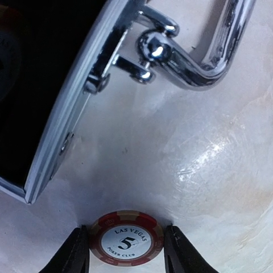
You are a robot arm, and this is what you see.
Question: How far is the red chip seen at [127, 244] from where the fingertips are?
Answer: 0.4 cm

